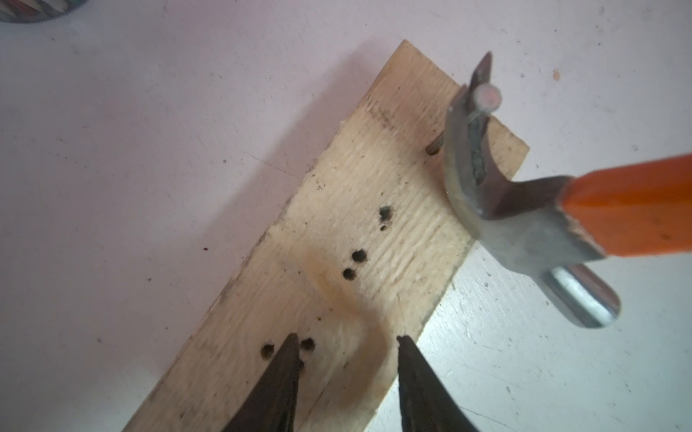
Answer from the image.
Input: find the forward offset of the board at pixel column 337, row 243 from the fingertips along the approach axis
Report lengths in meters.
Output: 0.021 m
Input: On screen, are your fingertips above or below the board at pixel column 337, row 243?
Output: below
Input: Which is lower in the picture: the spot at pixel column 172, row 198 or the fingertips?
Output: the fingertips
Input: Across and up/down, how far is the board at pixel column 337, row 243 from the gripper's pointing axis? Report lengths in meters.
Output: left by 0.004 m and up by 0.032 m
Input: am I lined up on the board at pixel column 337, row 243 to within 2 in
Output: yes
